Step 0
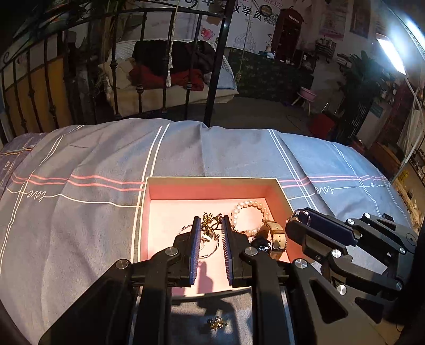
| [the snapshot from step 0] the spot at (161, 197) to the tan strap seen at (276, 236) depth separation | 0.071 m |
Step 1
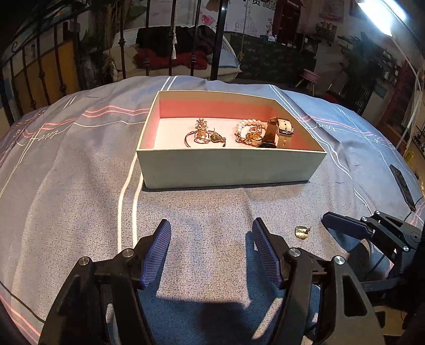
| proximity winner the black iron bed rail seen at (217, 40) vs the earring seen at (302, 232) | the earring |
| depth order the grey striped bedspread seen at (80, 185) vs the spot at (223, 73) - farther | the spot at (223, 73) |
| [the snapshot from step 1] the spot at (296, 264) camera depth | 0.062 m |
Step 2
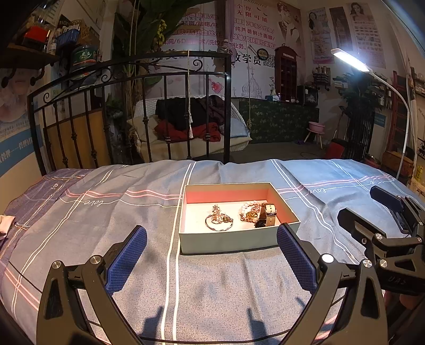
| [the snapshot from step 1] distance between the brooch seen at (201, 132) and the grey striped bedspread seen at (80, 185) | 0.175 m |
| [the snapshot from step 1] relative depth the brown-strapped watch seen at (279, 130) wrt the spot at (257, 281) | 0.061 m |
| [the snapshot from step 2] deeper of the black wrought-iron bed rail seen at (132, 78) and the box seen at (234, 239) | the black wrought-iron bed rail |
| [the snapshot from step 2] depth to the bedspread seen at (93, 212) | 0.313 m |
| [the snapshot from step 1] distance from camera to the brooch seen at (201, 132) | 0.226 m |
